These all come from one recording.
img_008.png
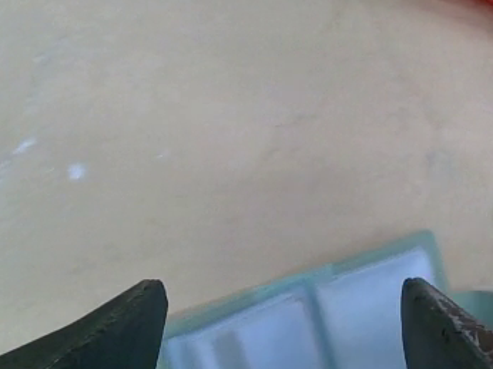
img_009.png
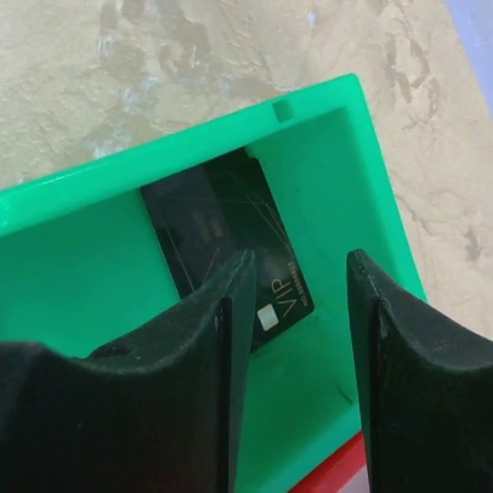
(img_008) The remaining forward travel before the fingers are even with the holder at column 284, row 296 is 6.2cm.
